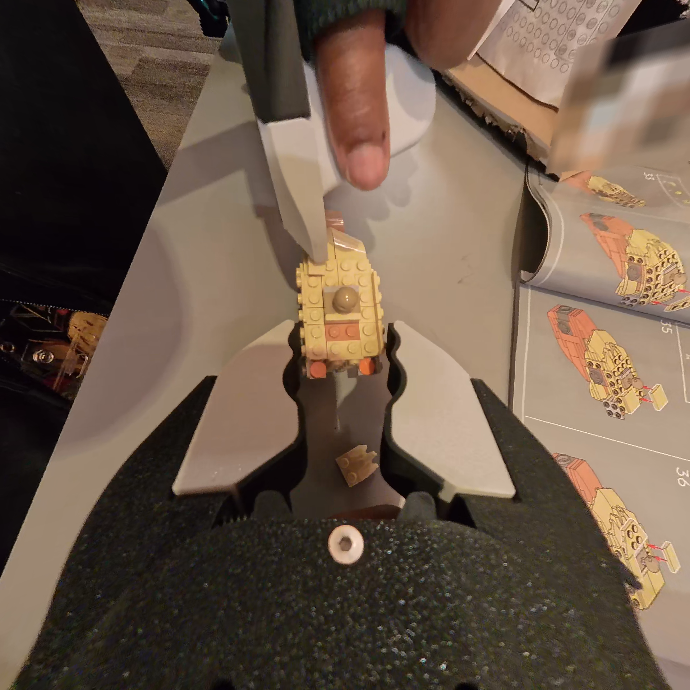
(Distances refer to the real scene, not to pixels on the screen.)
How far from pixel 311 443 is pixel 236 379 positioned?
84 mm

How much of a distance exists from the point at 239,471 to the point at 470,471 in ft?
0.172

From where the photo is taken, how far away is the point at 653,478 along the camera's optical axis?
161 millimetres

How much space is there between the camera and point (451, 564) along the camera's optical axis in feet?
0.156

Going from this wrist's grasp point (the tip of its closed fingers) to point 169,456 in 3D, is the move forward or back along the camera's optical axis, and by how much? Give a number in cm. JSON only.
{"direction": "back", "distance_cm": 7.6}

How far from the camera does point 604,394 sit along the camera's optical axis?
176 millimetres

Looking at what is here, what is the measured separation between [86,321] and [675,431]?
1.207 ft

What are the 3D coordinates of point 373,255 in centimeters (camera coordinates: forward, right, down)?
(20.6, 2.1, -6.4)

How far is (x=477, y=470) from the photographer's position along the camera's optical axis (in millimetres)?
66

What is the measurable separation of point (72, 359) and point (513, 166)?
13.95 inches

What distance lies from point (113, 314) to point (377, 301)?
0.547 feet

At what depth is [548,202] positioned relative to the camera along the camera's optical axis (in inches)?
7.74

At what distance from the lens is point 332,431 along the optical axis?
16.4 cm

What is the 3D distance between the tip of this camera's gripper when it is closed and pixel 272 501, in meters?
0.096

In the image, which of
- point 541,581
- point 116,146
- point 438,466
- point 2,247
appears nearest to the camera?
point 541,581

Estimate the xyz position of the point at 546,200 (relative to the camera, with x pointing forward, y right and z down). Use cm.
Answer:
(20.0, 13.9, -10.0)

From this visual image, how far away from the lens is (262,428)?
0.075 metres

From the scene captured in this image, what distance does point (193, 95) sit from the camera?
1.459 metres

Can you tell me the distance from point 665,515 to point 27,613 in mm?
316

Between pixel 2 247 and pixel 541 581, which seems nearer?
pixel 541 581

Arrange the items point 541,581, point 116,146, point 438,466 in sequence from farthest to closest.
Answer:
1. point 116,146
2. point 438,466
3. point 541,581

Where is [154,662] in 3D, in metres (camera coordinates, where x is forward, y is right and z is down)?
(0.038, -0.025, 0.041)

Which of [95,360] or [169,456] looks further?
[95,360]

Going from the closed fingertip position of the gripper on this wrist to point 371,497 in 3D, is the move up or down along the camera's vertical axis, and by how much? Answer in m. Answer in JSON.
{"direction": "down", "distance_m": 0.091}

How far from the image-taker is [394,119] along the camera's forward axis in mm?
96

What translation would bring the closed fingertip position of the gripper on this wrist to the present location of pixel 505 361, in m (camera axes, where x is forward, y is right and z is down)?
(0.040, 0.102, 0.020)
